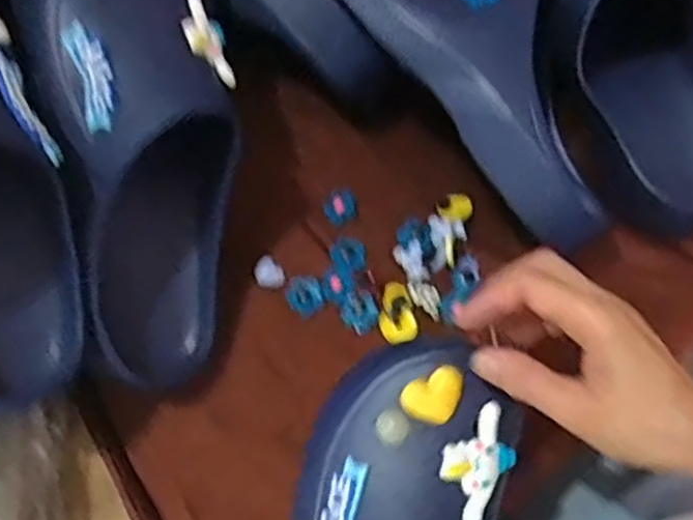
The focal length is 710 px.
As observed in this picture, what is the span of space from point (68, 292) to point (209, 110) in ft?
0.44

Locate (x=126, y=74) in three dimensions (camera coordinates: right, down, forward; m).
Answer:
(-0.129, -0.109, 0.419)

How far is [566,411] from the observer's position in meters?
0.34

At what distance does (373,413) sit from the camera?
0.40 meters

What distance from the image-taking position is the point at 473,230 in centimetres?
52.1

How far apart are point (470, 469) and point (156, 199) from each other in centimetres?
25.4

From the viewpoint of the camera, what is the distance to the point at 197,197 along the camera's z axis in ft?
1.55

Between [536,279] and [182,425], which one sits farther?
[182,425]

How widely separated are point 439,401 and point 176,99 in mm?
230

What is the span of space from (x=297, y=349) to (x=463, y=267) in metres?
0.13

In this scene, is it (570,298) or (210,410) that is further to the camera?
(210,410)

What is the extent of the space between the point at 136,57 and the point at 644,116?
1.153ft

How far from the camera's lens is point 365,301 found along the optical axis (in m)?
0.50

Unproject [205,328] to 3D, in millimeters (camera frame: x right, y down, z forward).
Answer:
(-92, 45, 466)

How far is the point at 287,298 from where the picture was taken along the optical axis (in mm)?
508

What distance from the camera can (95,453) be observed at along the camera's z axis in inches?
18.82

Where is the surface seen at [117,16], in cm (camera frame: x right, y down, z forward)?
(-13.9, -14.8, 43.2)

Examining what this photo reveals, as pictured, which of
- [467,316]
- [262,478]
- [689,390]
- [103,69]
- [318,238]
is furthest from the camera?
[318,238]

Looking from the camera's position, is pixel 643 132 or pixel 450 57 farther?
pixel 643 132

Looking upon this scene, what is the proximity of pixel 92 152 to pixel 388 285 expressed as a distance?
0.21 m

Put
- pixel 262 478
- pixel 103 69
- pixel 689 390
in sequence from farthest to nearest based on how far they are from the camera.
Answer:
pixel 262 478 > pixel 103 69 > pixel 689 390

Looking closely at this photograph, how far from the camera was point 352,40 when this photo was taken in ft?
1.60

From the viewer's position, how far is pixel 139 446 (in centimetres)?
48.2
